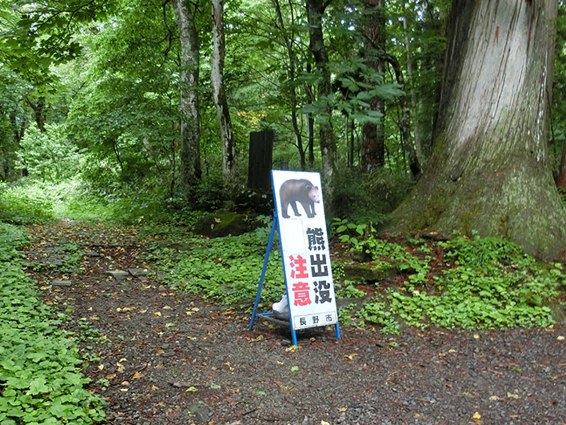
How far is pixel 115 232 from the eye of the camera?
9.28 metres

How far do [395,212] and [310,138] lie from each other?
4.28 m

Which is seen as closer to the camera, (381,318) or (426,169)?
(381,318)

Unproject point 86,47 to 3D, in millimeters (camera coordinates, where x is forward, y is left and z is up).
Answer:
(20906, 9300, 7816)

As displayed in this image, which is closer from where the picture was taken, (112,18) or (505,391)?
(505,391)

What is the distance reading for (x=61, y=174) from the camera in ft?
68.4

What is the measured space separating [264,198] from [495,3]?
5.61m

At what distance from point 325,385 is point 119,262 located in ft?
14.4

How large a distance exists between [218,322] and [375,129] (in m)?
6.98

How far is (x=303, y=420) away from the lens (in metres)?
2.91

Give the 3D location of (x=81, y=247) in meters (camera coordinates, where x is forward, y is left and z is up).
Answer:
(7.38, 3.37, -0.59)

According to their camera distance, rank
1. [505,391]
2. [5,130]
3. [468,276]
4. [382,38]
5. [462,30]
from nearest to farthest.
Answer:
[505,391], [468,276], [462,30], [382,38], [5,130]

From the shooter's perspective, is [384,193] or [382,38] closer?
[384,193]

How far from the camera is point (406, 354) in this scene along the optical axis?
3955 millimetres

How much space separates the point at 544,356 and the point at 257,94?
1340 centimetres

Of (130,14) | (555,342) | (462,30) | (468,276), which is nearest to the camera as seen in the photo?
(555,342)

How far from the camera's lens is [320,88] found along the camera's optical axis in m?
7.32

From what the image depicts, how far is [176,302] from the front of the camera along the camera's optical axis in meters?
5.21

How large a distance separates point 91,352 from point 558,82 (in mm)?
12005

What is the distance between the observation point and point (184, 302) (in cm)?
520

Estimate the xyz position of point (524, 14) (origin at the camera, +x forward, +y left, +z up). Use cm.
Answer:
(585, -331, 271)

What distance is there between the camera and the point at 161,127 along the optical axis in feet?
36.1

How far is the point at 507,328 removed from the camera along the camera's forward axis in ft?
14.4
